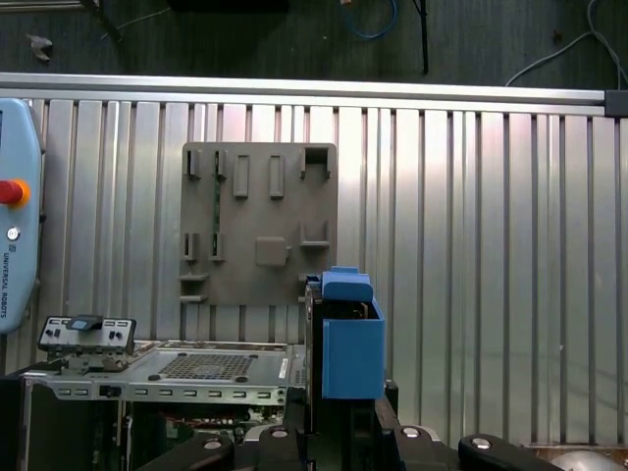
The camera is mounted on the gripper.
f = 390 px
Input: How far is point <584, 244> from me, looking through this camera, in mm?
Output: 535 mm
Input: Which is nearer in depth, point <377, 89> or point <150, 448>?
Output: point <150, 448>
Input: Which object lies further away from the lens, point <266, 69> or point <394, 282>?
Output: point <266, 69>
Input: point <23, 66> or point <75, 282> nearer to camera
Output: point <75, 282>
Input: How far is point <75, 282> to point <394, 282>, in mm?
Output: 431 mm
